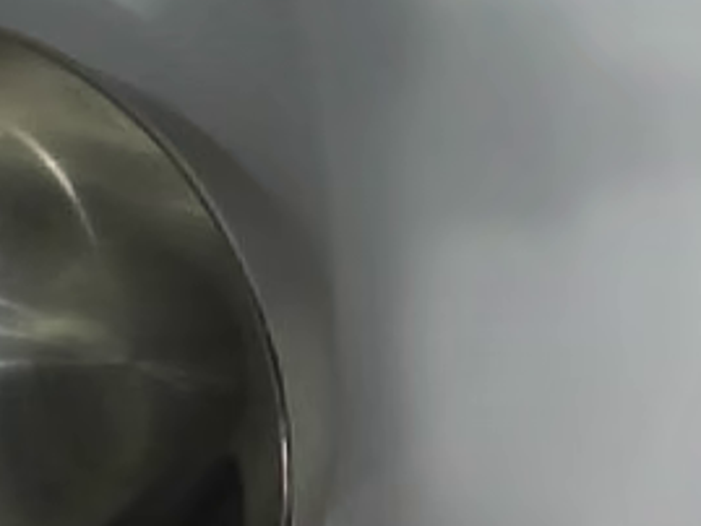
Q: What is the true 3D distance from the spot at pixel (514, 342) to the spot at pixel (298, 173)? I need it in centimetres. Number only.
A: 8.1
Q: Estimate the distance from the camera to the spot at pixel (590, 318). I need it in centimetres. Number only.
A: 36.1
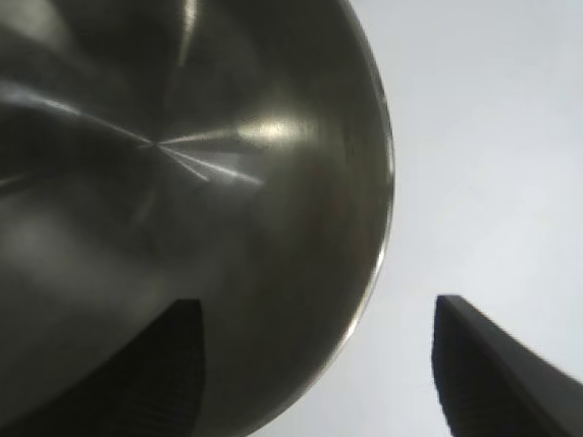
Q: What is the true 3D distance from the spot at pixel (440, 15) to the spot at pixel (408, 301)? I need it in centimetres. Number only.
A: 14.6
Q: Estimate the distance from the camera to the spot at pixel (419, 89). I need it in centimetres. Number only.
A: 26.0
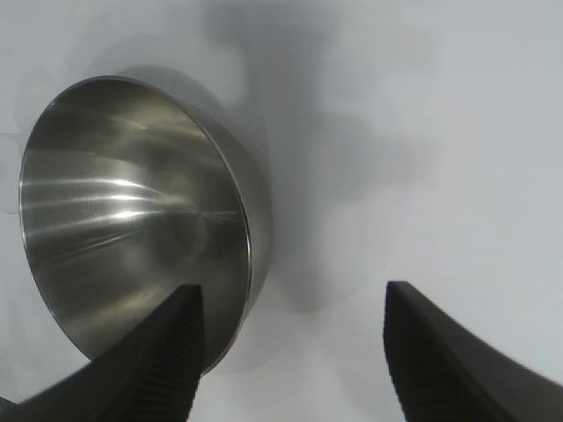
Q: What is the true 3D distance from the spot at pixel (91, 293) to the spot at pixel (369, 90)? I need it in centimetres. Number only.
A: 25.7
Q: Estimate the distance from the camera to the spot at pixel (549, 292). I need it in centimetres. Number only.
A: 27.3
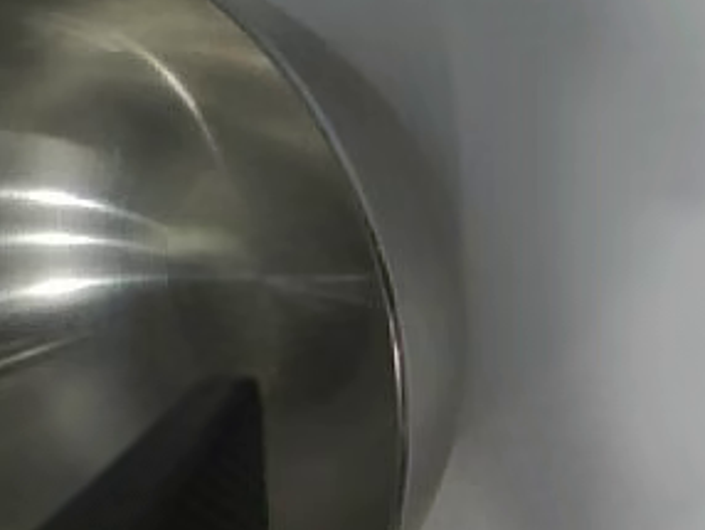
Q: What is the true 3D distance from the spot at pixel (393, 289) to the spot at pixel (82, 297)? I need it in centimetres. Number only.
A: 16.7
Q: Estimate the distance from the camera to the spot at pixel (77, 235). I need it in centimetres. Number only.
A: 39.6
